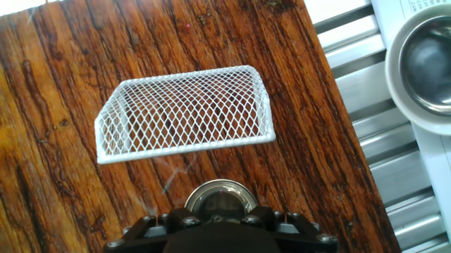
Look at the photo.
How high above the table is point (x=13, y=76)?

It's 0.0 centimeters up.

